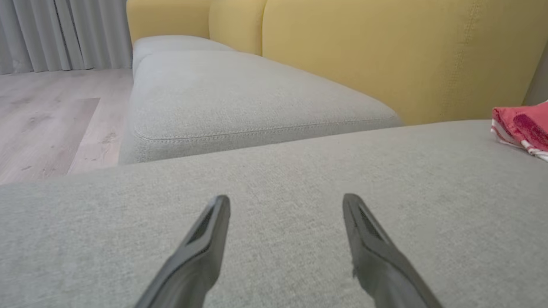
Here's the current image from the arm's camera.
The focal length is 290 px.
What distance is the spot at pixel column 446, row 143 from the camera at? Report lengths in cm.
31.1 centimeters

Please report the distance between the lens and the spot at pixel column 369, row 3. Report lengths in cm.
77.3 centimeters

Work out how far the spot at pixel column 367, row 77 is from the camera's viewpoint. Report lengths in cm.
78.9 centimeters

